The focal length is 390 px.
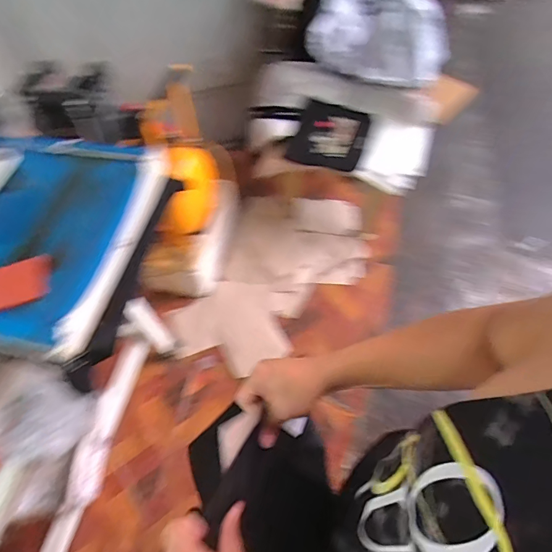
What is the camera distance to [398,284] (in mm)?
1617

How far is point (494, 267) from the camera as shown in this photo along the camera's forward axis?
5.421 ft

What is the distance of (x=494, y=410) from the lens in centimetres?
24.6

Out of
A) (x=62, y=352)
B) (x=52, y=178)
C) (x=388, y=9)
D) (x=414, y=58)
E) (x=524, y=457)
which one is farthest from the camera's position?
(x=414, y=58)

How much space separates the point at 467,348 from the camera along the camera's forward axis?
0.435 meters

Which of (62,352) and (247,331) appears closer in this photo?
(62,352)

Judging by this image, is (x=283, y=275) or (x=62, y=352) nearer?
(x=62, y=352)

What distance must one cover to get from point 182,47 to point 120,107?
63.5 centimetres

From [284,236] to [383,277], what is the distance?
0.446 m

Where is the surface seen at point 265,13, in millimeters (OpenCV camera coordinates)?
(-56, -1355, 2036)

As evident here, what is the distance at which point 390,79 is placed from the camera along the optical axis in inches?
53.05

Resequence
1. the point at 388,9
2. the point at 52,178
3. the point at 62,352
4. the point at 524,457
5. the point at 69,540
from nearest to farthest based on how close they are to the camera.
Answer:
the point at 524,457
the point at 62,352
the point at 52,178
the point at 69,540
the point at 388,9

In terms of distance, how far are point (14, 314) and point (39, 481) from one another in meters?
0.602

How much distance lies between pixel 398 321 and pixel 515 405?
4.508 feet

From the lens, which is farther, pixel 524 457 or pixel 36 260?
pixel 36 260

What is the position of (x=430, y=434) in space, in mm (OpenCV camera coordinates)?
(117, 121, 299)

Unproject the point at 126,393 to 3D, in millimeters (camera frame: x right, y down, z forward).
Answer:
(-451, 356, 1192)

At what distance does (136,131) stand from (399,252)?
3.645 feet

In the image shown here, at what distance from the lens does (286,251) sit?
164.5 cm

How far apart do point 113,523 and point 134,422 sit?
0.293 meters

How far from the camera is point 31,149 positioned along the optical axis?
2.418 ft

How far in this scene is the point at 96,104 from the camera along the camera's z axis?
1.128 metres

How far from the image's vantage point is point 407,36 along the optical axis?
130.3 centimetres
